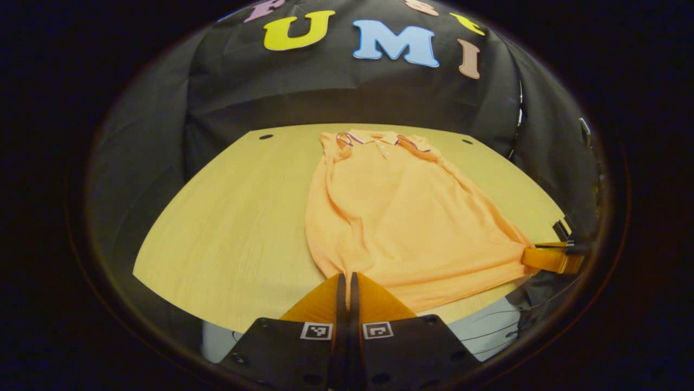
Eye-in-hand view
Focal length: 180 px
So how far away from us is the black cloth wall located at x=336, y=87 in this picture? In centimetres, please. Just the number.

57.5

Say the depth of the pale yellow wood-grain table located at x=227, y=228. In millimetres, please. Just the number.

234

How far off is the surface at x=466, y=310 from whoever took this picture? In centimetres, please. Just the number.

12.8

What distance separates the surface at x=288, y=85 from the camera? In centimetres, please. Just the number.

55.6

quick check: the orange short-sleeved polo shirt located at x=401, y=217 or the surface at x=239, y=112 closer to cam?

orange short-sleeved polo shirt located at x=401, y=217

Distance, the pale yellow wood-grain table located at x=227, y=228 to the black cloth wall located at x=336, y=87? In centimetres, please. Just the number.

69.3

